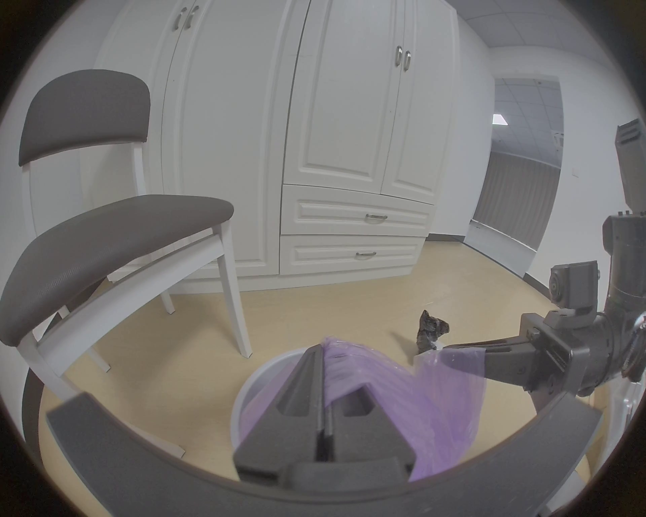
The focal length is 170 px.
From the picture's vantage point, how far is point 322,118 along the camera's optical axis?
1.555ft

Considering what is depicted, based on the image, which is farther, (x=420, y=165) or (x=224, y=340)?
(x=420, y=165)

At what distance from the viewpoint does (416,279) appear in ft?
3.243

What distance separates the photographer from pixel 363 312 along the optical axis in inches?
27.31

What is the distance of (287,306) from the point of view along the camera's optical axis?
0.677 m

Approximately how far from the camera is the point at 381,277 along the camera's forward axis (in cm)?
94.8

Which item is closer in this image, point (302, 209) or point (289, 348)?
point (289, 348)

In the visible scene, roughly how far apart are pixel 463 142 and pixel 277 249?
209.2 centimetres

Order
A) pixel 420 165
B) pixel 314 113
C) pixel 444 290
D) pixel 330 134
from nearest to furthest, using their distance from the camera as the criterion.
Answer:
pixel 314 113
pixel 330 134
pixel 420 165
pixel 444 290

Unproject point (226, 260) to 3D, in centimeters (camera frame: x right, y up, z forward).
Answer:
(-18.0, -0.2, 30.2)

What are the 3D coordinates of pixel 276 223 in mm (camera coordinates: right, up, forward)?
(-167, 126, 608)

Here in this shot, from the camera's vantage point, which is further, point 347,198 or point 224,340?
point 347,198

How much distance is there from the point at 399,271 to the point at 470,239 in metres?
2.268

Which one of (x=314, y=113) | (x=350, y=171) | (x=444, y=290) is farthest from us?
(x=444, y=290)

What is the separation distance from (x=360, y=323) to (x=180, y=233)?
0.630 metres

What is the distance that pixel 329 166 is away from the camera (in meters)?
0.566

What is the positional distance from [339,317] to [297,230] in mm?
373

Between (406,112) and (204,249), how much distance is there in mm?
831

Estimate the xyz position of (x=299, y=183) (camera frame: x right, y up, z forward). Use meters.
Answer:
(-0.080, 0.257, 0.562)

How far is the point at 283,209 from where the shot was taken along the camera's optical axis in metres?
0.587

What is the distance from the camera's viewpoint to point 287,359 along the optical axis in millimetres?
249

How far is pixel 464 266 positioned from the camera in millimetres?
1290

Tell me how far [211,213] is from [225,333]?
1.506 ft
